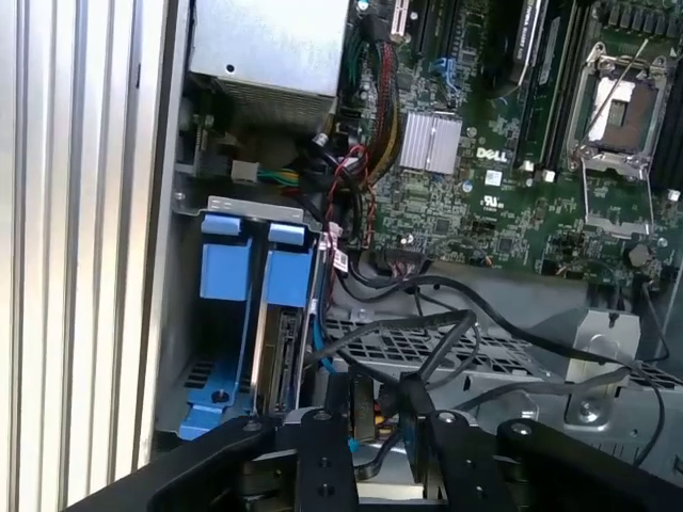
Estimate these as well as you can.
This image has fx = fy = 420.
depth from camera for the disk located at <280, 357>
No need to be exact.
I'd estimate 21 centimeters.
How far does the spot at <173, 497> lie from the point of view of this shot? No need to be exact.
About 8 centimeters.
Now find how far the disk located at <280, 357> is from the spot at <625, 300>. No need to be exact.
About 34 centimeters.
i need the depth for the spot at <398, 347>
No need to be exact.
The depth is 32 centimeters.
